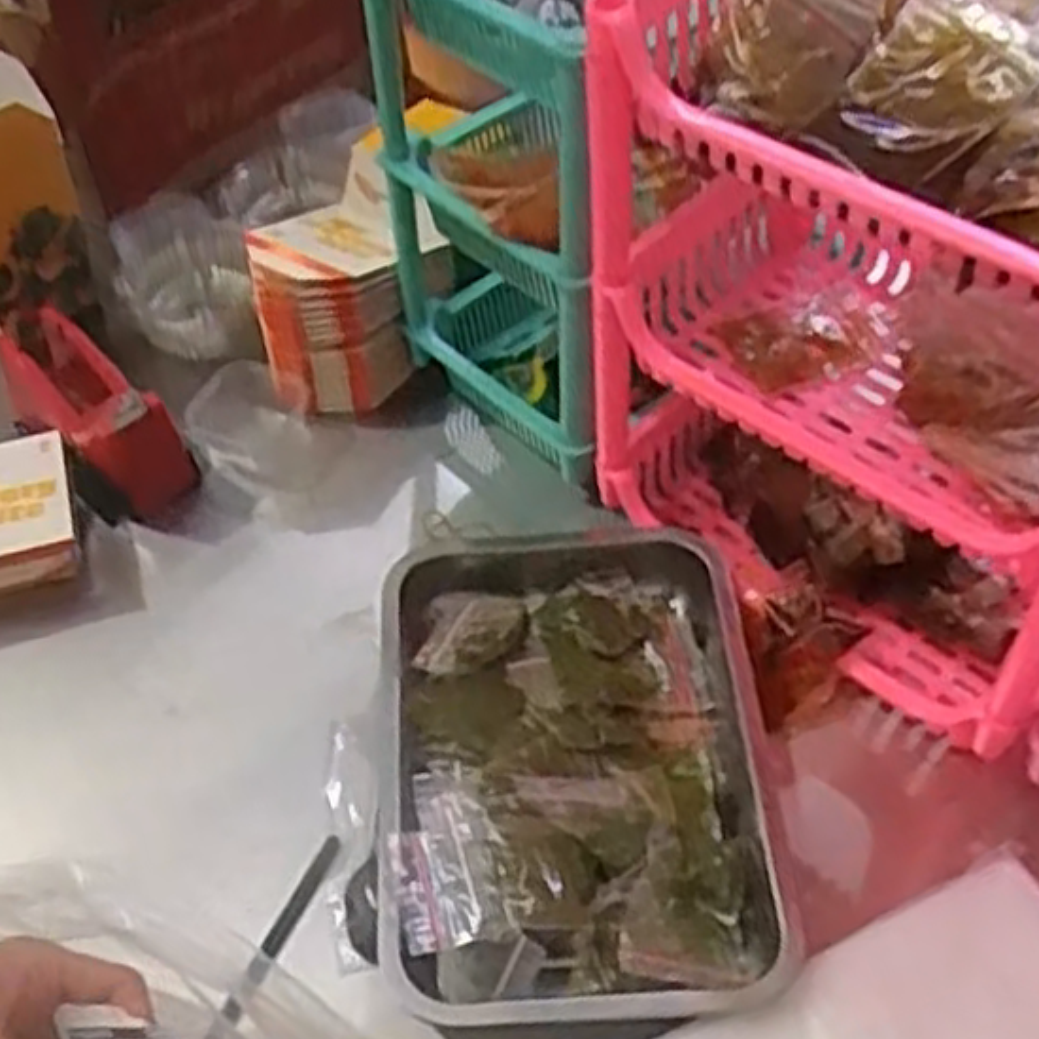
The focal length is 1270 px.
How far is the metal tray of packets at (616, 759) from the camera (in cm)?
73.3
